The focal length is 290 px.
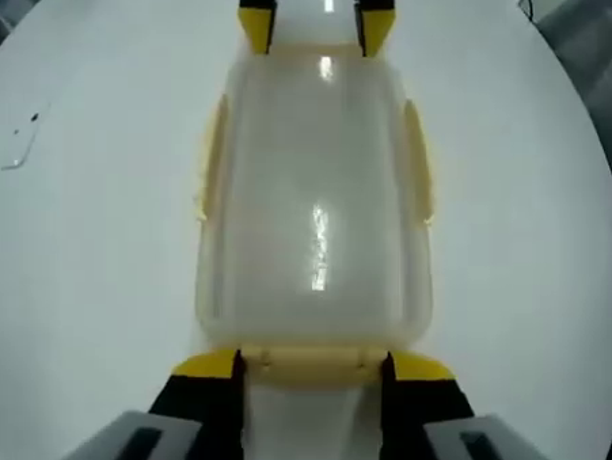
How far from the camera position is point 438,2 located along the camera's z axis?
208 mm

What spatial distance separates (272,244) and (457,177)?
112 mm

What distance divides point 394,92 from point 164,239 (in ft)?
0.535

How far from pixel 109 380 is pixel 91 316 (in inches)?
1.51

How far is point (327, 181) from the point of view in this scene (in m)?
0.146

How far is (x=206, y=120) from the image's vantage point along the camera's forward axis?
16.0 centimetres

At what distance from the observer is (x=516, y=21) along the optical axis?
0.212m

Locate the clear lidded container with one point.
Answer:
(315, 201)

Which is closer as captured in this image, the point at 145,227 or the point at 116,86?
the point at 145,227

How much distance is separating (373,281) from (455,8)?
0.298 m

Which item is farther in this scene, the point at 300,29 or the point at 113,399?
the point at 300,29

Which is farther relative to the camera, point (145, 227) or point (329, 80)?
point (329, 80)

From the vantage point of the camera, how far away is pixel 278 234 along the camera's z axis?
0.451ft

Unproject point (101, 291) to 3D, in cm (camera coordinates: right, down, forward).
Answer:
(-11.8, 3.6, 13.1)

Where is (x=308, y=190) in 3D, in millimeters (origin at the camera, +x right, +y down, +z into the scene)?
(1, -20, 144)

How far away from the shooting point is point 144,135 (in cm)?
15.9

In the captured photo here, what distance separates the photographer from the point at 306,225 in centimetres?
13.9

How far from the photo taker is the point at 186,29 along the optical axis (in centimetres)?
19.1
